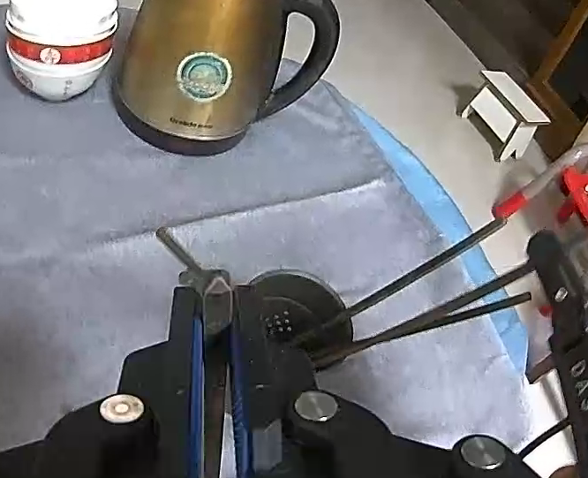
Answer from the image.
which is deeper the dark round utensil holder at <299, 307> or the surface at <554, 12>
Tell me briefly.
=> the surface at <554, 12>
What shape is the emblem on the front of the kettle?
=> The emblem on the kettle is round.
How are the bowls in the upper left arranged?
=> The bowls are stacked on top of one another.
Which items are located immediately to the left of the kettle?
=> White bowls, one of which has a red band, are next to the kettle on its left.
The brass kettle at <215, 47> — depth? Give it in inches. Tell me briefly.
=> Around 18.5 inches.
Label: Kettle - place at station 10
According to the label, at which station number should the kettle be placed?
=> Station 10
